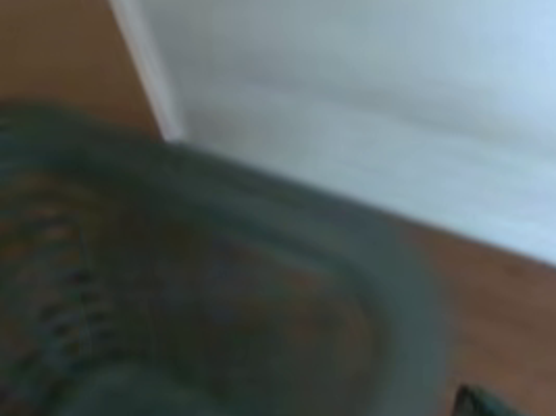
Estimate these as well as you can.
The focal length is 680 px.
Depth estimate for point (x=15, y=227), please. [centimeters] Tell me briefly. The camera is separated from point (x=15, y=227) by 41.2 centimeters.
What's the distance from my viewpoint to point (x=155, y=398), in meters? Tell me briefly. From where the picture was taken, point (x=155, y=398) is about 0.506 meters away.
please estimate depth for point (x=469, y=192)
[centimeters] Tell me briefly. The camera sees point (x=469, y=192) at a depth of 56.5 centimeters.
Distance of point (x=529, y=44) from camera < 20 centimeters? No.
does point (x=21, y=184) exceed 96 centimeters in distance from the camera No.
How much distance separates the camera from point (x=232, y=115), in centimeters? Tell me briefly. Point (x=232, y=115) lies at roughly 61.7 centimeters from the camera.
